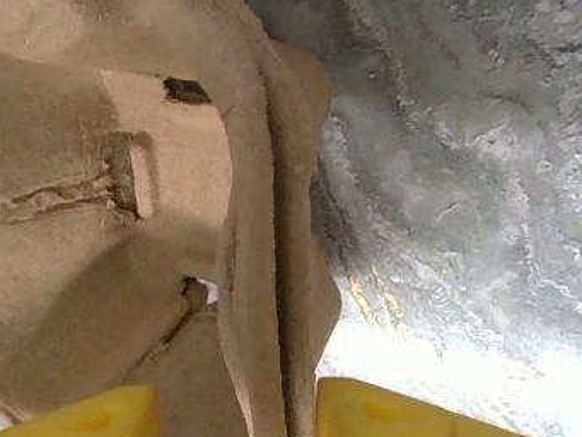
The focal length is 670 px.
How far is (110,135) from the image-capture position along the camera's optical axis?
146 mm

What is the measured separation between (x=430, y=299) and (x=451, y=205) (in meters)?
0.02

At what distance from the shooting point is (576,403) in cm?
14.1

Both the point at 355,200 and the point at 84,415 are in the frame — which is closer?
the point at 84,415

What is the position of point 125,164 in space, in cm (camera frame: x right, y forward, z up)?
(-3.8, 15.0, 1.2)

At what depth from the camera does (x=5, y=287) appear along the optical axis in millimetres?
139

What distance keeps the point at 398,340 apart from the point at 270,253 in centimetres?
7.4

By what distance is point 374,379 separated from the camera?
0.16 metres

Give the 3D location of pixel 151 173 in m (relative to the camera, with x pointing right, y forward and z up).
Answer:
(-0.032, 0.150, 0.010)

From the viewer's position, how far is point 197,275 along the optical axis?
154 millimetres

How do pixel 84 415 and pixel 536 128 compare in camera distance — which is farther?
pixel 536 128

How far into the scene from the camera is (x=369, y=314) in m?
0.15

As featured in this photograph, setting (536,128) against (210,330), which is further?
(210,330)

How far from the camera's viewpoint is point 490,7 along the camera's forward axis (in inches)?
4.71

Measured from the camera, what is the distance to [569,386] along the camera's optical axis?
0.14 m

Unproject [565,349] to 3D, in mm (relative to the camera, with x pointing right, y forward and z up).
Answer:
(53, 138, -25)

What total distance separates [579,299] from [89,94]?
107 mm

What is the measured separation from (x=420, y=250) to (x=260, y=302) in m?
0.06

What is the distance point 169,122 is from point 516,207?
72 millimetres

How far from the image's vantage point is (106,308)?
147mm

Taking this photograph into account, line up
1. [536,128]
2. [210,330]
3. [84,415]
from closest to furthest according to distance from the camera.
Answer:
[84,415], [536,128], [210,330]

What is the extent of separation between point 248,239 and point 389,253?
0.06 m

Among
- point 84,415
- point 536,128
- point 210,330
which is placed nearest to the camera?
point 84,415
